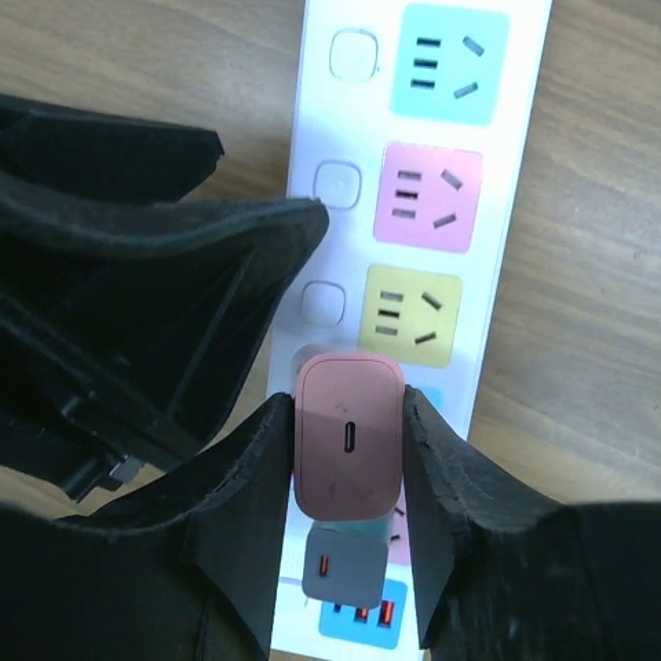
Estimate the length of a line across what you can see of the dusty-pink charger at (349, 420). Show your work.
True span: about 4.2 cm
Opposite edges: (346, 520), (351, 354)
Span in the image = sqrt((351 - 346)^2 + (520 - 354)^2) = 166 px
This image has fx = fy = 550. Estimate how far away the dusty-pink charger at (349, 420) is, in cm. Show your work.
Distance = focal length * true span / span in the image = 550 * 4.2 / 166 = 13.9 cm
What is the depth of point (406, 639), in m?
0.226
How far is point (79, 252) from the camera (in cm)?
8.4
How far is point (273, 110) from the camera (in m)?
0.213
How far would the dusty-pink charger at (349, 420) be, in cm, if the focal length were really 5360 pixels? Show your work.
Distance = focal length * true span / span in the image = 5360 * 4.2 / 166 = 135.6 cm
